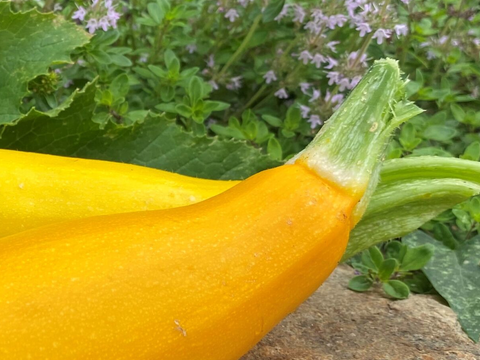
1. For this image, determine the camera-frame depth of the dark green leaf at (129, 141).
The dark green leaf at (129, 141) appears at a camera distance of 17.0 in.
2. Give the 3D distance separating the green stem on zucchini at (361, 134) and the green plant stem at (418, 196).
distance from the green stem on zucchini at (361, 134) to the green plant stem at (418, 196) is roughly 1.1 in
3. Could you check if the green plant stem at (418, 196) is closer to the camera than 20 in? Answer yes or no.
Yes.
